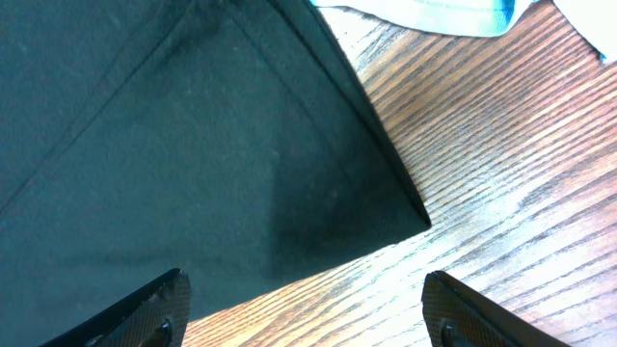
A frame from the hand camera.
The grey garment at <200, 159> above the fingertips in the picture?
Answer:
Yes.
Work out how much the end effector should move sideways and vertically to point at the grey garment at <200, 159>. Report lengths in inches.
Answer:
Approximately 2.2 inches to the left and 0.4 inches up.
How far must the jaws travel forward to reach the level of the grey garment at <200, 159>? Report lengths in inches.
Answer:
It's 3.1 inches.
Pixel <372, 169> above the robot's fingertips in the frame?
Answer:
Yes.
